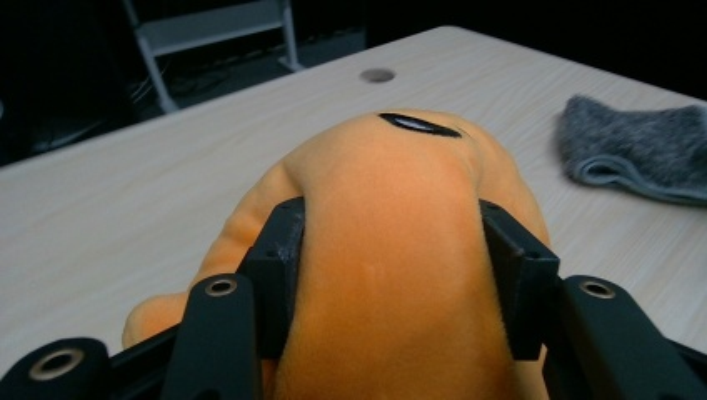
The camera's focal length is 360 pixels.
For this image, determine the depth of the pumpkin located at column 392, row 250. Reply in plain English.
8.1 cm or so.
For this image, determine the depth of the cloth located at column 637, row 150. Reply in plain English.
31.7 cm or so.
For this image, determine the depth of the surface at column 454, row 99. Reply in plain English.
45.5 cm or so.
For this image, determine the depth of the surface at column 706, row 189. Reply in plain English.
28.9 cm or so.
